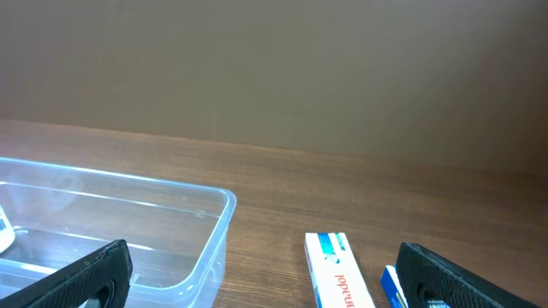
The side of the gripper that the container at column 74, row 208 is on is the left.
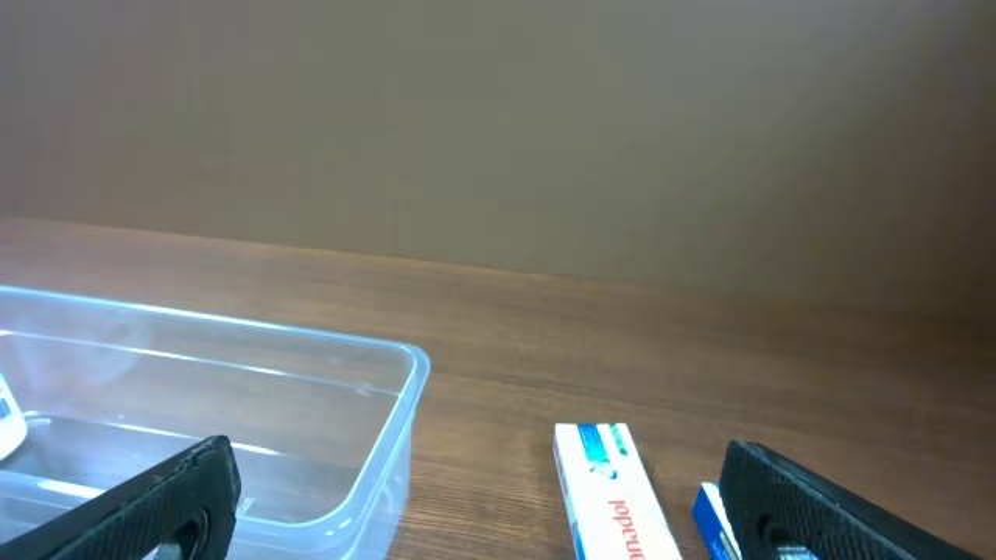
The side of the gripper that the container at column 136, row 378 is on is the left.
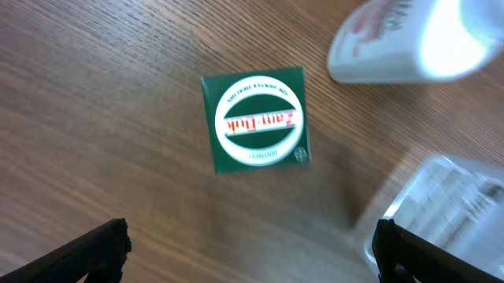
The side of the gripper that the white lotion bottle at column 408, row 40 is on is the right.
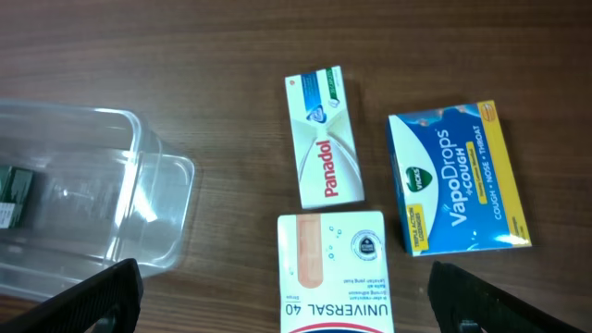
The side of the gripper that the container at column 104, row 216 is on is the left.
